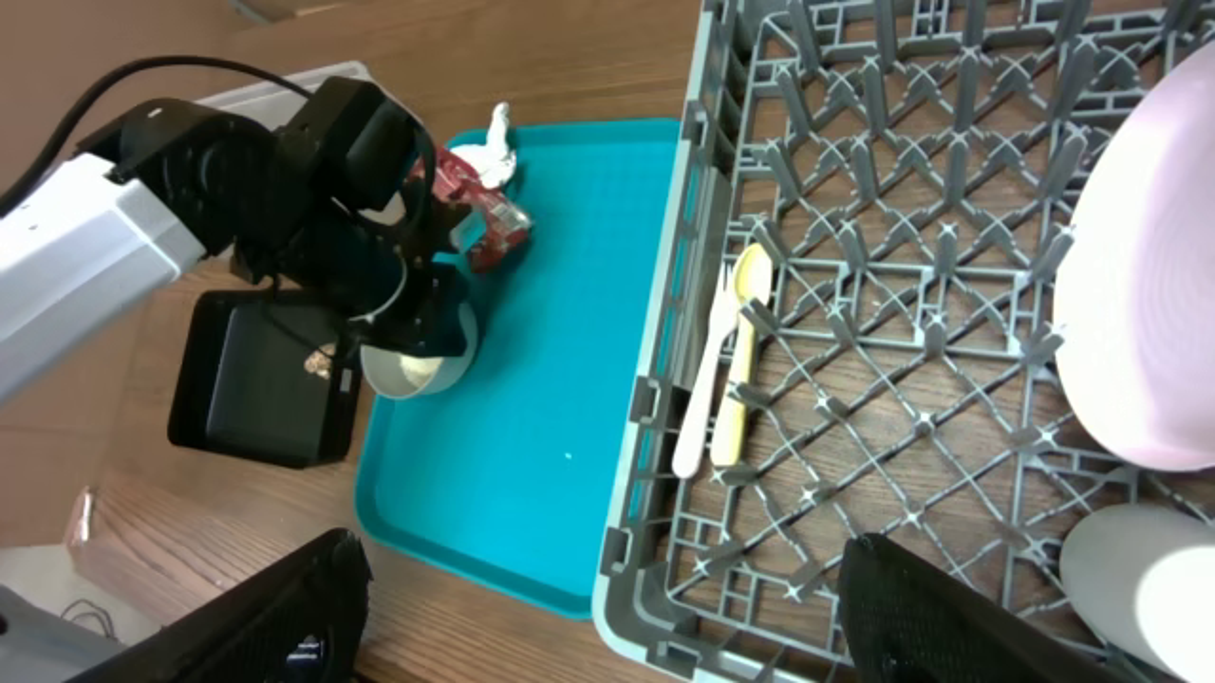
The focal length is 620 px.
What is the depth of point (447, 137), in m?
0.665
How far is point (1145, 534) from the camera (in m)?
0.271
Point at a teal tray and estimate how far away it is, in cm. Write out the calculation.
Location: (490, 454)
Opposite edges: (468, 577), (551, 125)
Size in the image = √((551 - 468)² + (577 - 125)²) = 460 px
Actual size ≈ 41.6 cm
Distance = focal length · actual size / size in the image = 620 · 41.6 / 460 = 56.1 cm
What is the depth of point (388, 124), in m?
0.375
